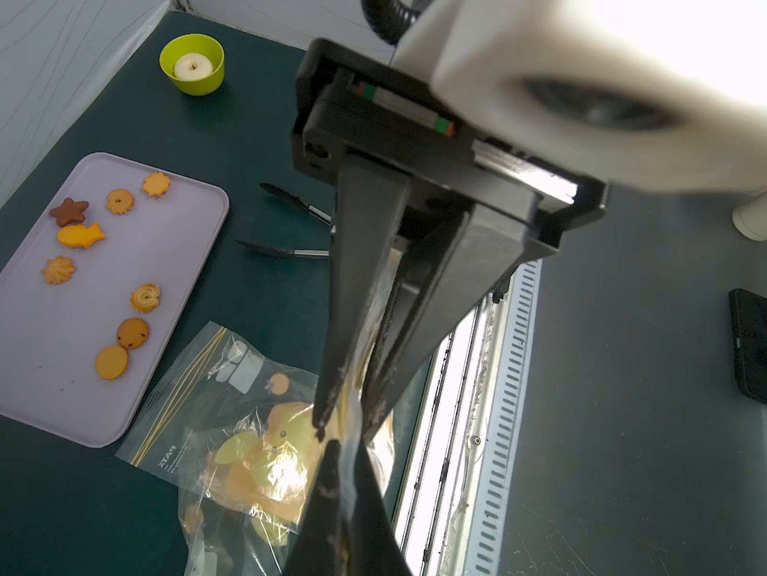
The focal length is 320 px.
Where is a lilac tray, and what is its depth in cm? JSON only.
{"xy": [17, 361], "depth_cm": 44.0}
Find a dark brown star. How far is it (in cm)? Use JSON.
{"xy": [68, 212], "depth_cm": 50.1}
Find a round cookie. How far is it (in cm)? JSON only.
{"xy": [133, 334], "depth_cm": 45.4}
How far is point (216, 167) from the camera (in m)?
0.562
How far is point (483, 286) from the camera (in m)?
0.099
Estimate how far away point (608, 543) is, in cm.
40.0
